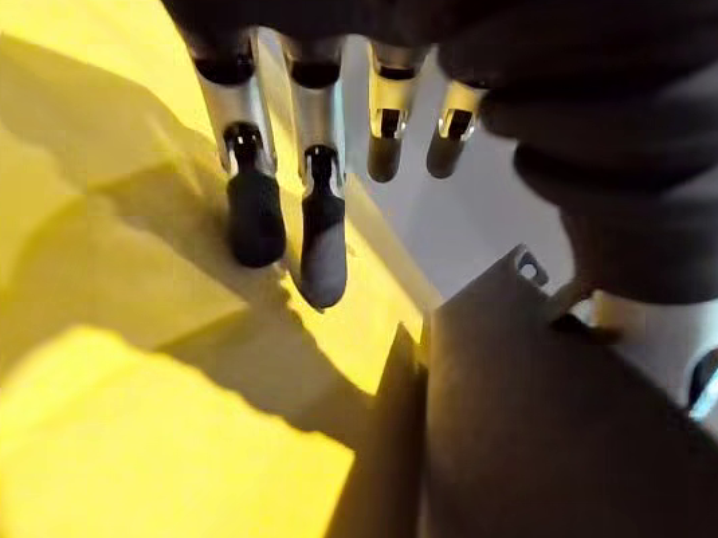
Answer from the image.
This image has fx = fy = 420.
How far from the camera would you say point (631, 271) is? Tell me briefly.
Estimated at 6.7cm.
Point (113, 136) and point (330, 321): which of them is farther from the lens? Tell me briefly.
Point (330, 321) lies farther out.
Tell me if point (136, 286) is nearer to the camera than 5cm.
No
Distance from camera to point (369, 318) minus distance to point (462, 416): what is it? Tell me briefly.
Point (369, 318) is 7.3cm farther back.
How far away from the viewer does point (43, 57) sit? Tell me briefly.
Depth: 10.1cm.
